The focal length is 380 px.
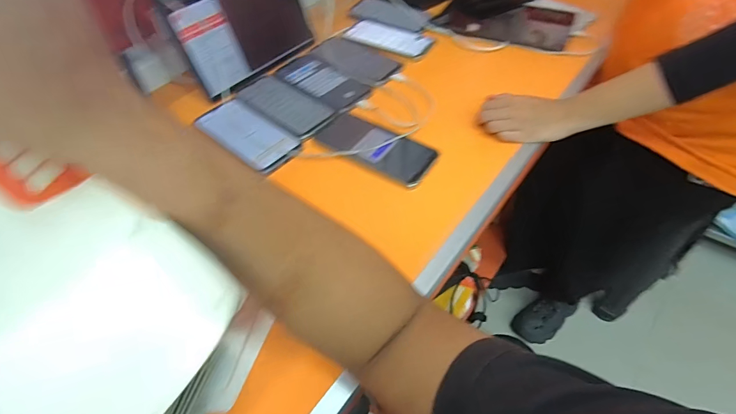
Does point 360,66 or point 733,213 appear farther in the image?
point 733,213

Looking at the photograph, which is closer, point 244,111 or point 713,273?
point 244,111

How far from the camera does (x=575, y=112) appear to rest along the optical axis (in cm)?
50.6

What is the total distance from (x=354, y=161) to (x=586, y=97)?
317 millimetres

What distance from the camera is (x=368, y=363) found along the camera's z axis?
28.9 cm

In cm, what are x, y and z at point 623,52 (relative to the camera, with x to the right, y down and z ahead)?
(42.6, -25.7, 63.0)

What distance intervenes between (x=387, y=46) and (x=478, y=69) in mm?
172

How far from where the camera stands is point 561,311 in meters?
1.150

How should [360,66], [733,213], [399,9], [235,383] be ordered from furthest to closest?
[733,213]
[399,9]
[360,66]
[235,383]

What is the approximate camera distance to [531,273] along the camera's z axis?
120.1cm

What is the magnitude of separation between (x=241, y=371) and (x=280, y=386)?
0.045 meters

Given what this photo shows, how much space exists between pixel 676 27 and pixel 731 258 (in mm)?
1127

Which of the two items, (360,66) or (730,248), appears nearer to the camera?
(360,66)

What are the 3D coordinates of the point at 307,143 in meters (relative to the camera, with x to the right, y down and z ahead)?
(-0.086, -0.090, 0.538)

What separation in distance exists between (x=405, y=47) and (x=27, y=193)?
0.636 meters

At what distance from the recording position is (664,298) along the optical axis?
1395 mm

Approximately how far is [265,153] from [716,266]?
5.079ft

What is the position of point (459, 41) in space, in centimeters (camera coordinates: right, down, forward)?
(16.9, -30.5, 69.8)

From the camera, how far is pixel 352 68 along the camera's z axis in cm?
64.8

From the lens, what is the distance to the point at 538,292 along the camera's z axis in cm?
120.2

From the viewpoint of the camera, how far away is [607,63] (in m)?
0.663

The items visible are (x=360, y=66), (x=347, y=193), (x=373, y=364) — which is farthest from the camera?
(x=360, y=66)

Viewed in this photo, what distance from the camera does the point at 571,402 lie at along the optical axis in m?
0.221
